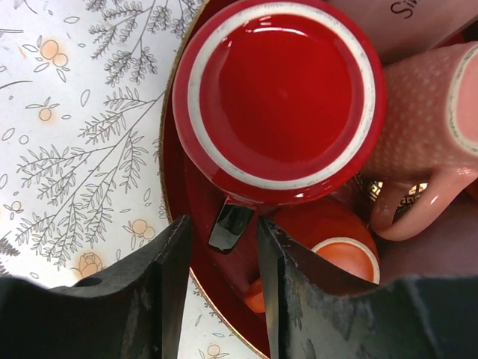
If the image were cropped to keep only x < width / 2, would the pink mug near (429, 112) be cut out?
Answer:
yes
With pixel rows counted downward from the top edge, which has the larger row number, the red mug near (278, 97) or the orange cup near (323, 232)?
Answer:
the orange cup
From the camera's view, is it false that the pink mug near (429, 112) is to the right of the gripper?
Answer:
no
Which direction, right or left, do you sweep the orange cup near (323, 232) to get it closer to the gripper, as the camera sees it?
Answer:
left
